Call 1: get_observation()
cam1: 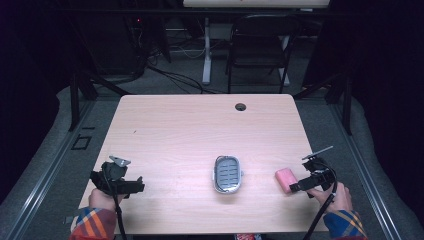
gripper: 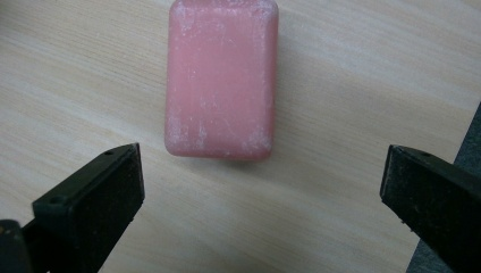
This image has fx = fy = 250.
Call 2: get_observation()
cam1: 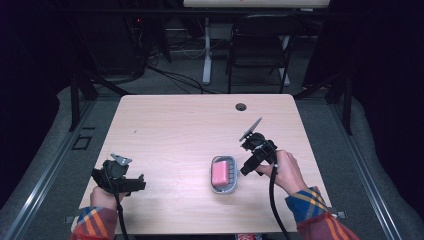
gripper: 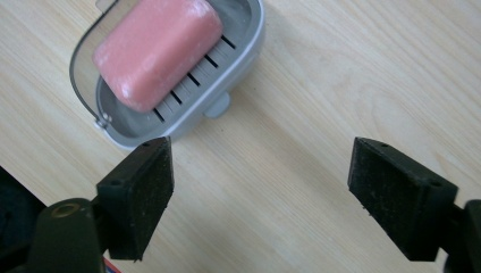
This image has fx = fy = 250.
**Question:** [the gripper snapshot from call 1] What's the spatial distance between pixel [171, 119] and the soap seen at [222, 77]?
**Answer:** About 3.1 centimetres, straight-line.

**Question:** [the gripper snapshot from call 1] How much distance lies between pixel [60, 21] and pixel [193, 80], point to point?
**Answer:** About 11.1 centimetres apart.

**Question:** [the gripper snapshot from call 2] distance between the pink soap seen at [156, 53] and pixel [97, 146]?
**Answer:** About 10.4 centimetres apart.

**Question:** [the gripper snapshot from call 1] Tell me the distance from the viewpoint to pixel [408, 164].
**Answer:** 7.7 centimetres or so.

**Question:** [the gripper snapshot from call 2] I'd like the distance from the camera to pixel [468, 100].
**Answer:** Around 19.9 centimetres.

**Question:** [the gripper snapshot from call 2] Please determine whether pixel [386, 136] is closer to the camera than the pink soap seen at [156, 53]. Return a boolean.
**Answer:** False

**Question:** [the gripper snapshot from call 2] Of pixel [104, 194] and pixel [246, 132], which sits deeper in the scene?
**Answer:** Probably pixel [246, 132].

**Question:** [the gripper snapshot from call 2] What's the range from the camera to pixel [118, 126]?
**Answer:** 18.2 centimetres from the camera.

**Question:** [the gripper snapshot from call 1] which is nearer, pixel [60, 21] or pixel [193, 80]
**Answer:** That would be pixel [193, 80].

